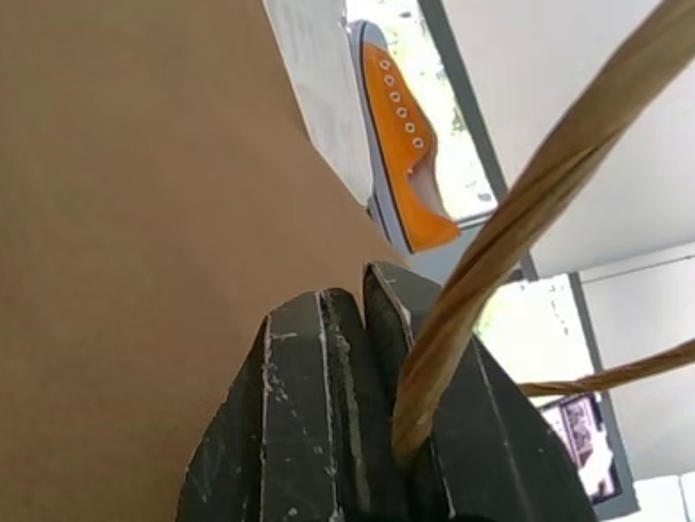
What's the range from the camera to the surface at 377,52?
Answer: 744 mm
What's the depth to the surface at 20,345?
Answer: 89 mm
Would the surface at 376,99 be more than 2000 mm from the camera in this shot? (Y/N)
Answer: N
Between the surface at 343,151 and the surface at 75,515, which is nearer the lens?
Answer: the surface at 75,515
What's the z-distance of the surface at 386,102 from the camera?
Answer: 730 mm
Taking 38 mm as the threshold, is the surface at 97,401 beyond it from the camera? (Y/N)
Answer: Y
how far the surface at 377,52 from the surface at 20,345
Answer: 698 mm
